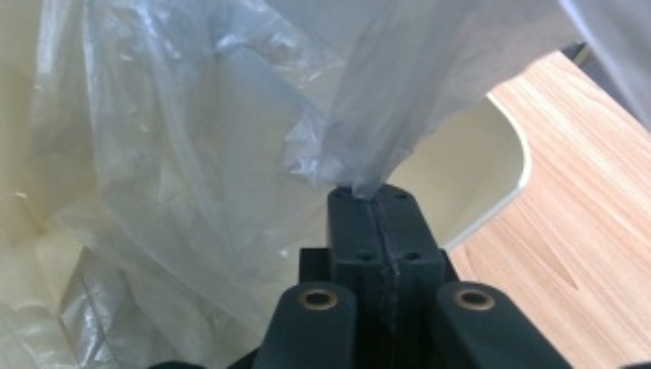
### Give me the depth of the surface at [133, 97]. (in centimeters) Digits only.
16.3

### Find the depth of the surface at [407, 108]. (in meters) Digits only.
0.086

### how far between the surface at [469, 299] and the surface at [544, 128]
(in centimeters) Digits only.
35.3

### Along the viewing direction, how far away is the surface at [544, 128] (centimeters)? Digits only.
38.3

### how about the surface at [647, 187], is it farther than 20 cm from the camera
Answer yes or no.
Yes

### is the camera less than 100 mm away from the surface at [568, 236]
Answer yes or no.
No

